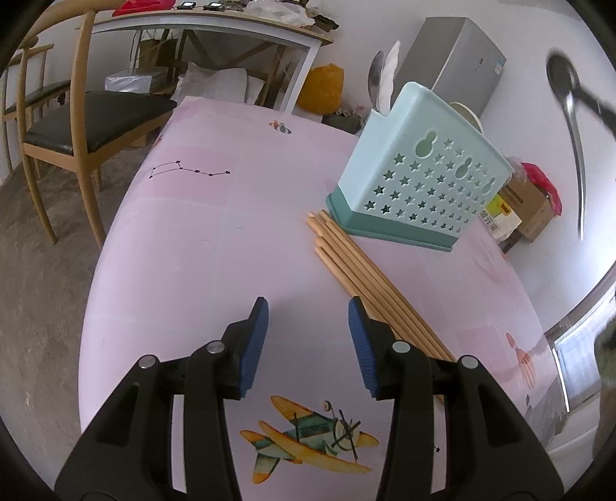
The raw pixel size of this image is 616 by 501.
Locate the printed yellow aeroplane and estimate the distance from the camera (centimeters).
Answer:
(308,439), 8.5 centimeters

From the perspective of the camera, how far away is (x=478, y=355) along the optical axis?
0.164 metres

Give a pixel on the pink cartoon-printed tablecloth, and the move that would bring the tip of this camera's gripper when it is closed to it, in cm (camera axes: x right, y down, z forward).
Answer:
(216, 239), offset (-6.3, -3.9, 2.1)

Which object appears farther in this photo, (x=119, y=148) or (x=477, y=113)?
(x=477, y=113)

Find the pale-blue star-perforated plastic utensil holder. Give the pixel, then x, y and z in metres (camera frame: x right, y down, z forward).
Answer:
(420,189), at (0.100, -0.051, 0.193)

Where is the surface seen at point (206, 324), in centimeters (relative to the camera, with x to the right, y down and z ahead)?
(-5.4, 4.1, 11.0)

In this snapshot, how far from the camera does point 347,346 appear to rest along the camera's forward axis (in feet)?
0.434

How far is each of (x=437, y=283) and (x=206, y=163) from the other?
262mm

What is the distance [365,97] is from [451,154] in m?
2.089

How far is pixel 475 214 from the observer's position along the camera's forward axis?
0.770ft

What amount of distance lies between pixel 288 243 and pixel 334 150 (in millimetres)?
247

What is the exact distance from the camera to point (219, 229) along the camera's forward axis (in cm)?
15.8

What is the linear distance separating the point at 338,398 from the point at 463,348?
0.136 meters

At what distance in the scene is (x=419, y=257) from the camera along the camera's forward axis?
233 mm

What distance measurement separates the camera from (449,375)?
0.202 feet

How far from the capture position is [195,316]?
110mm

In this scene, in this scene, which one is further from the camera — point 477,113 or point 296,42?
point 477,113

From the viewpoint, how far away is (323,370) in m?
0.117

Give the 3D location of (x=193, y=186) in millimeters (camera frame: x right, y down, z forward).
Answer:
(-98, -50, 178)

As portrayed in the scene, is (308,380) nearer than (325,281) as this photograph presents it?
Yes
